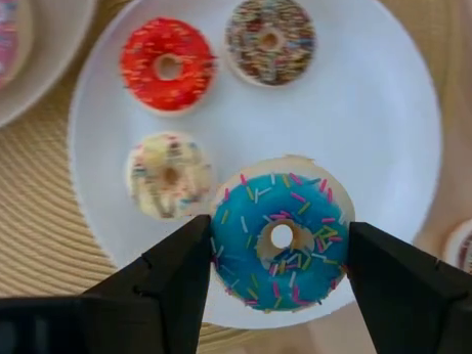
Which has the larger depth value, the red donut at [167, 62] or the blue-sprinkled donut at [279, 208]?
the red donut
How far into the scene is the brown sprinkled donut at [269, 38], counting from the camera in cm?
~17.5 cm
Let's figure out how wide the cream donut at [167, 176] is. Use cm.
~4.4 cm
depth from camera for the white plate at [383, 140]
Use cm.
~17.9 cm
